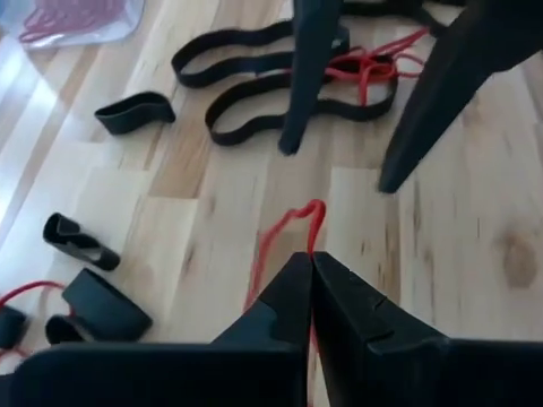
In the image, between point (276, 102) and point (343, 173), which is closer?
point (343, 173)

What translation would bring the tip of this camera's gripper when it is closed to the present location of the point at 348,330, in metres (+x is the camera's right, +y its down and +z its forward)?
(0.002, 0.003, -0.043)

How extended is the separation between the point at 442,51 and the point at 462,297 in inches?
5.49

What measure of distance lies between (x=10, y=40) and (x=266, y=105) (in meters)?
0.28

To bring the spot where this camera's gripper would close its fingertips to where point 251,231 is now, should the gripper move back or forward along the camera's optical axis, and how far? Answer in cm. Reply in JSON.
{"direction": "forward", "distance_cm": 12.5}

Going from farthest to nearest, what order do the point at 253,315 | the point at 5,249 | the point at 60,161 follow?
the point at 60,161 > the point at 5,249 > the point at 253,315

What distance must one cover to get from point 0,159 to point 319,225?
259mm

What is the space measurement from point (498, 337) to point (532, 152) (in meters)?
0.12

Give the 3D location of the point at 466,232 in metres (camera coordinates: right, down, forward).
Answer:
(0.116, 0.017, 0.214)

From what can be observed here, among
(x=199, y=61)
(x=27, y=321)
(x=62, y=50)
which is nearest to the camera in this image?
(x=27, y=321)

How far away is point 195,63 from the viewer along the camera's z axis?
1.028 feet

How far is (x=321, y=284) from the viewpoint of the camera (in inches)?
3.30

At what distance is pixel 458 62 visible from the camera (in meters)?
0.10

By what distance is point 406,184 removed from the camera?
234 millimetres

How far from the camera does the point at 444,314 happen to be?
0.20m

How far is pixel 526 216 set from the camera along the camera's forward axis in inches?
8.39

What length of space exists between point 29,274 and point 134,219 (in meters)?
0.07

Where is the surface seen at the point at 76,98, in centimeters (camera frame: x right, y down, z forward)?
(-16.7, -8.9, 31.5)

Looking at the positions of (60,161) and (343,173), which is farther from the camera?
(60,161)

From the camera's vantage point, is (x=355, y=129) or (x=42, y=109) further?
(x=42, y=109)

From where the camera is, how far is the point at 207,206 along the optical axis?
248mm

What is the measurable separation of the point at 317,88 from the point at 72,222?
20.8 cm

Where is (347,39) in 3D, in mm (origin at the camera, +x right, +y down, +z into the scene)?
(59, -126, 279)

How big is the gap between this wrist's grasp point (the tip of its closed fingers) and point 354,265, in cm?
11.3

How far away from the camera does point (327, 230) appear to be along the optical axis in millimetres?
227

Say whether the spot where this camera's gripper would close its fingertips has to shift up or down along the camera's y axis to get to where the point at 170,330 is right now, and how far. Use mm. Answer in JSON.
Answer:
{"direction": "down", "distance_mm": 54}

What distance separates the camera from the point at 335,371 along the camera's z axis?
0.08m
